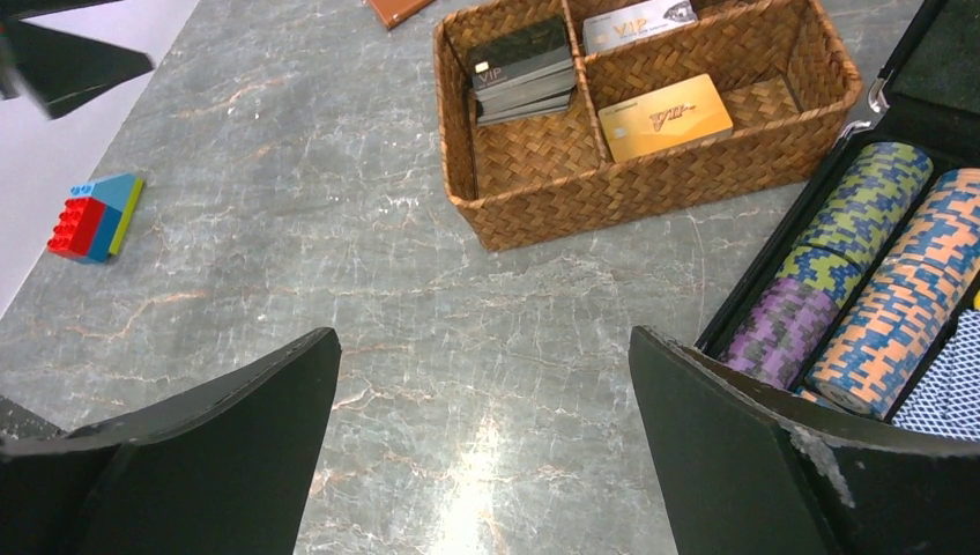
Would the centre of the photo get closer to the golden-orange credit card seen at (675,116) if the golden-orange credit card seen at (675,116) were nudged slightly leftward?
yes
If this photo were printed and then turned round through a full circle, which side would the golden-orange credit card seen at (675,116) be on, left or right?
right
